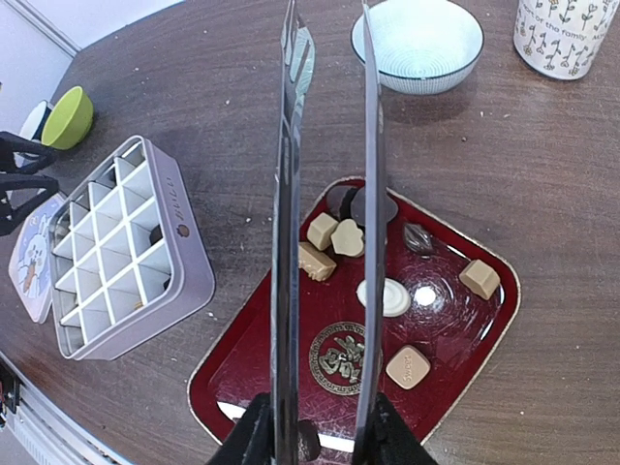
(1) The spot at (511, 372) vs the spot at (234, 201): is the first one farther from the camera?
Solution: no
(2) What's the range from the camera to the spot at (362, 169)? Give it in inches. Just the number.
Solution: 10.7
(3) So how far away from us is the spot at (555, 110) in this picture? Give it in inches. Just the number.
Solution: 9.1
